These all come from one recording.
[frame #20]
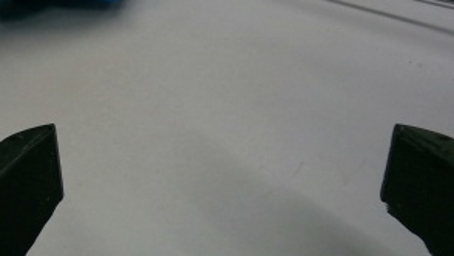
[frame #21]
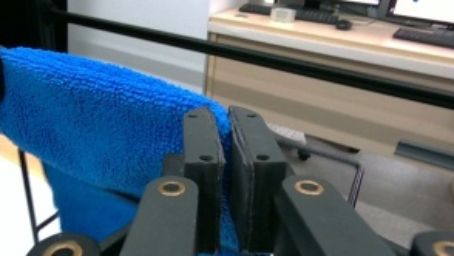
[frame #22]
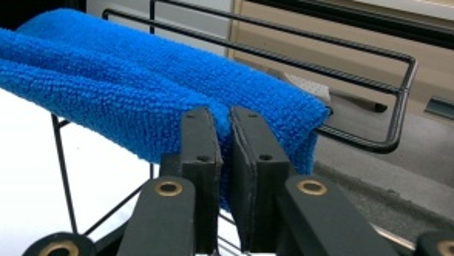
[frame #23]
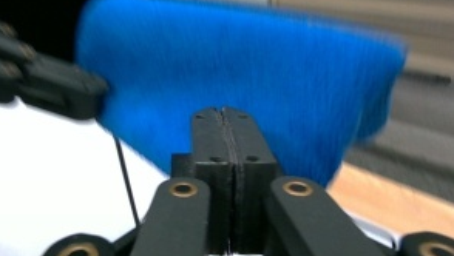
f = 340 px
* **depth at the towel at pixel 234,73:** 12 centimeters
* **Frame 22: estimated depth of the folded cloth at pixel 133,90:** 12 centimeters
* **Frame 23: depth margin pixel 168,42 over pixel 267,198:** 7 centimeters
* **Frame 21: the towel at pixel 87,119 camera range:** 13 centimeters
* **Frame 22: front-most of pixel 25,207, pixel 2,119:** pixel 25,207
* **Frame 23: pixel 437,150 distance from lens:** 141 centimeters
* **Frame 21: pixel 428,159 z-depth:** 129 centimeters
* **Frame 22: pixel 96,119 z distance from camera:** 12 centimeters
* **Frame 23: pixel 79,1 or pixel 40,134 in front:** pixel 40,134
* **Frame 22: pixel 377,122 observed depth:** 183 centimeters
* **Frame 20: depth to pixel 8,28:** 27 centimeters
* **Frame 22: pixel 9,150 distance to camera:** 46 centimeters
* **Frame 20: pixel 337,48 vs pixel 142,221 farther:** pixel 337,48
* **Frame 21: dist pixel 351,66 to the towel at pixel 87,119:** 124 centimeters
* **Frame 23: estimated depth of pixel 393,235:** 38 centimeters
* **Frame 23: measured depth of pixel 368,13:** 127 centimeters
